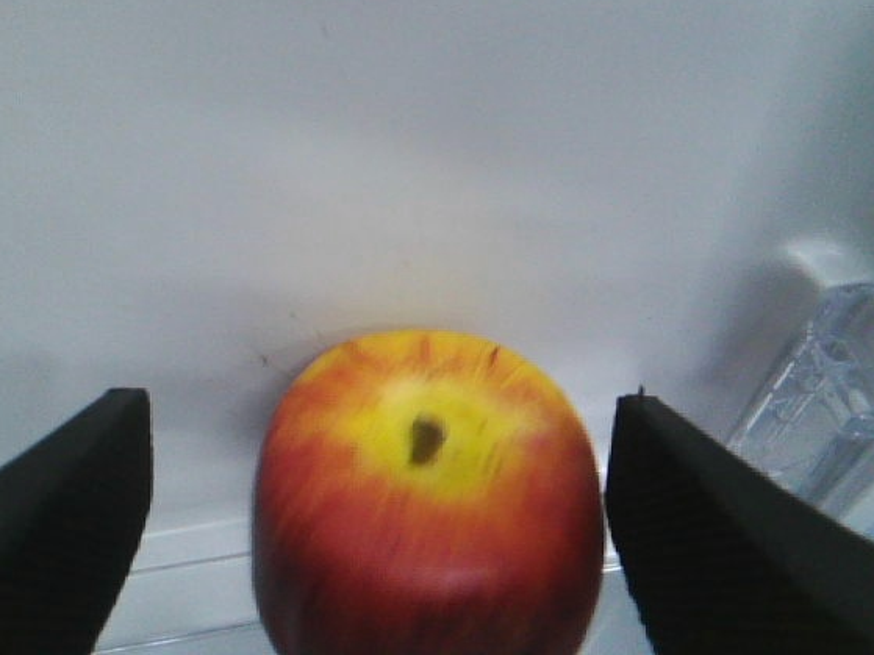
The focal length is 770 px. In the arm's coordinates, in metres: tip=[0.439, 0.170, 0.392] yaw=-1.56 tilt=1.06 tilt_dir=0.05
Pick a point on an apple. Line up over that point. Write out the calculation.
Apple: at (427, 513)
Spot straight below the gripper: (388, 479)
Offset right in the picture ~ 0.006 m
Offset up in the picture ~ -0.006 m
Picture right, in the arm's axes = (cos(yaw), sin(yaw)) = (cos(-1.56), sin(-1.56)) = (0.011, -1.000)
Picture up, in the arm's axes = (-sin(yaw), cos(yaw)) = (1.000, 0.011)
Move = offset right * picture right + offset up * picture up = 0.006 * (0.011, -1.000) + (-0.006) * (1.000, 0.011) = (-0.006, -0.006) m
Target = tip + move = (0.439, 0.170) + (-0.006, -0.006) = (0.433, 0.164) m
Distance to move = sqrt((-0.006)**2 + (-0.006)**2) = 0.008 m
Lined up to begin with (within 0.02 m)? 0.008 < 0.02, so yes
